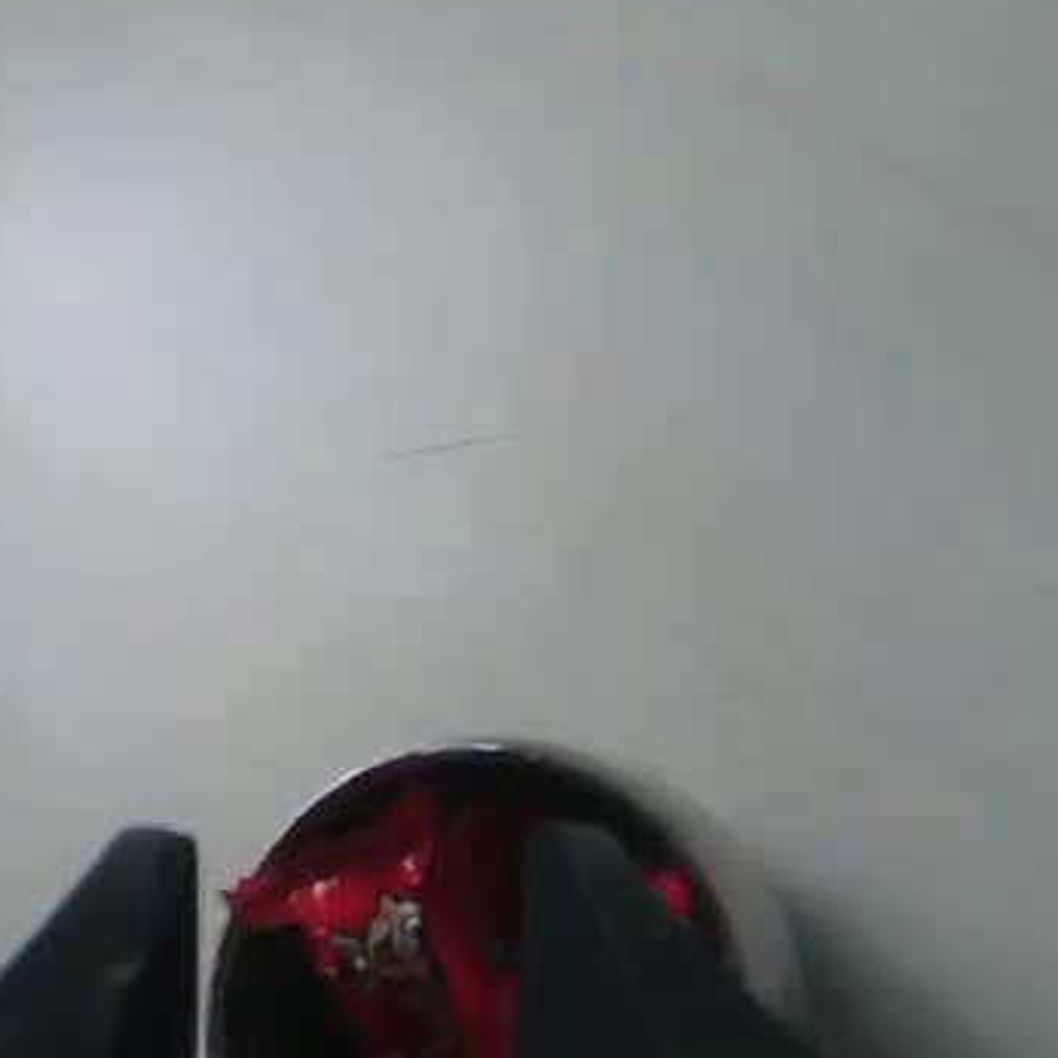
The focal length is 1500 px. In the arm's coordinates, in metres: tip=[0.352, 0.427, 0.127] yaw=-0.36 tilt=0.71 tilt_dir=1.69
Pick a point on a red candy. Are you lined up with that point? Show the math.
Red candy: pixel (392, 940)
Going straight down, the gripper lands at: (660, 938)
Gap right in the picture ~ -0.021 m
Gap up in the picture ~ -0.001 m
Picture right, in the arm's axes = (cos(yaw), sin(yaw)) = (cos(-0.36), sin(-0.36)) = (0.936, -0.352)
Picture up, in the arm's axes = (-sin(yaw), cos(yaw)) = (0.352, 0.936)
Move = gap right * picture right + gap up * picture up = -0.021 * (0.936, -0.352) + (-0.001) * (0.352, 0.936) = (-0.020, 0.006) m
New position = tip + move = (0.352, 0.427) + (-0.020, 0.006) = (0.332, 0.433) m
Distance to move = sqrt((-0.020)**2 + 0.006**2) = 0.021 m
Lined up (within 0.02 m)? 0.021 >= 0.02, so no
